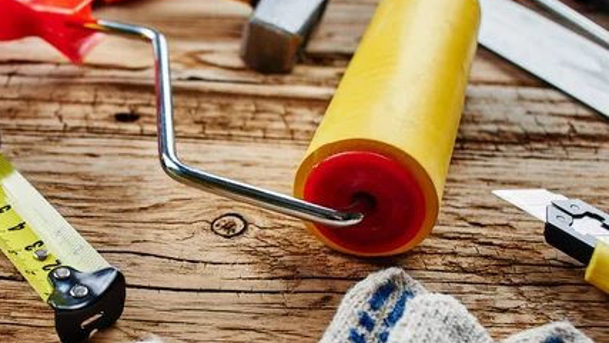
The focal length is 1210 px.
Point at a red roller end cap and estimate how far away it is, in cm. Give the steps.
Location: (368, 199)
Opposite edges: (313, 167), (418, 232)
Size in the image = √((418 - 313)² + (232 - 167)²) = 123 px
True size ≈ 4.0 cm
Depth = focal length × true size / size in the image = 1210 × 4.0 / 123 = 39.3 cm
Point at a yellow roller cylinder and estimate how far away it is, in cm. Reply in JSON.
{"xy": [397, 117], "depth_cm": 39.3}
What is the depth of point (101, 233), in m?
0.425
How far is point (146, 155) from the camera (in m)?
0.462
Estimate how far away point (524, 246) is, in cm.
42.5
